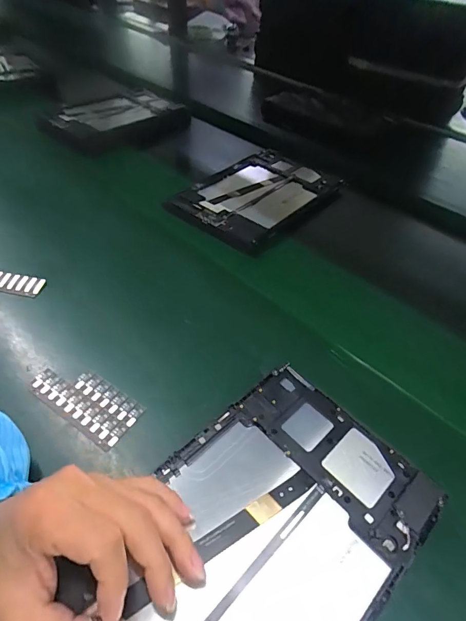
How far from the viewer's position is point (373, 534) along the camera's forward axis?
0.243 metres

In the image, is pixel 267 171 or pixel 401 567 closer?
pixel 401 567

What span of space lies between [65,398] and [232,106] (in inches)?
42.48

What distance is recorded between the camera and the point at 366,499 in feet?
0.846

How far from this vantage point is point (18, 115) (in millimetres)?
766

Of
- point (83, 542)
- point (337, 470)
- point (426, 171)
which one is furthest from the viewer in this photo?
point (426, 171)

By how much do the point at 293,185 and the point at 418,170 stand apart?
1.269 ft

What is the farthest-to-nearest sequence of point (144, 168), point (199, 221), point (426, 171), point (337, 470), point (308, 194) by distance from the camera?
point (426, 171) > point (144, 168) > point (308, 194) > point (199, 221) > point (337, 470)

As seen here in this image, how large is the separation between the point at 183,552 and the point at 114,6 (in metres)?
2.180

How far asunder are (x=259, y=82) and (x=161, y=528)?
3.465ft

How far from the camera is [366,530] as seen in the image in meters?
0.246

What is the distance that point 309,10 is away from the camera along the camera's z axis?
2.994 feet

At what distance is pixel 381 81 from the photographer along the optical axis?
0.738 metres

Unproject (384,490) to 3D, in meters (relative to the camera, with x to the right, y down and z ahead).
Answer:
(0.102, 0.121, 0.263)

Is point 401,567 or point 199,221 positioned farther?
point 199,221

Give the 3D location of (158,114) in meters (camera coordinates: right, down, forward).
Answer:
(-0.145, -0.381, 0.759)

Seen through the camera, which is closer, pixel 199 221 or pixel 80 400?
pixel 80 400

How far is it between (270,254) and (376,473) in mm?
279

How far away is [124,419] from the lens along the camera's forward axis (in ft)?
1.037

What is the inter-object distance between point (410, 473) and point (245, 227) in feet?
1.058

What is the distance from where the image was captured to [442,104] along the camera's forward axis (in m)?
0.801

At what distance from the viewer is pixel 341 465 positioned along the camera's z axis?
273 millimetres

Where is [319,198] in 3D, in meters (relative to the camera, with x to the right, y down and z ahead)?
(0.125, -0.160, 0.561)
